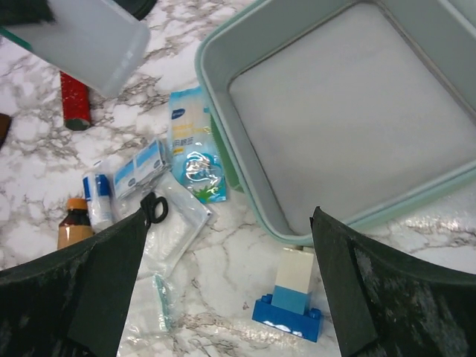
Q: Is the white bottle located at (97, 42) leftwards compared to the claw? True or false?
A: True.
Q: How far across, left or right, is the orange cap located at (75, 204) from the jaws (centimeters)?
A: 23.0 cm left.
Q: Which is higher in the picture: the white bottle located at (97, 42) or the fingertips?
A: The white bottle located at (97, 42).
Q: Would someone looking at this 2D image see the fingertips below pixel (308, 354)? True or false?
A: False.
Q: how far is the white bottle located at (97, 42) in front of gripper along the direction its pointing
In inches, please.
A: About 2.1 in.
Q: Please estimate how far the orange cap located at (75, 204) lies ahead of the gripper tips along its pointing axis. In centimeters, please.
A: About 16.3 cm.
